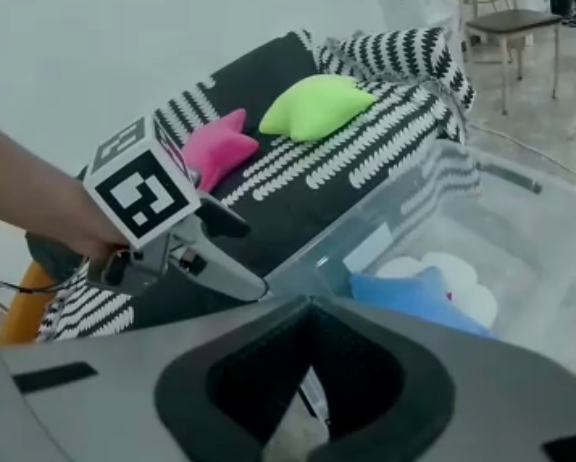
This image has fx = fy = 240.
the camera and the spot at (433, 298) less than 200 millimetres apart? no
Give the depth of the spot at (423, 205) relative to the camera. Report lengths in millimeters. 700 millimetres
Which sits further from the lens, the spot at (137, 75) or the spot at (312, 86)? the spot at (137, 75)
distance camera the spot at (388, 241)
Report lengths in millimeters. 665 millimetres
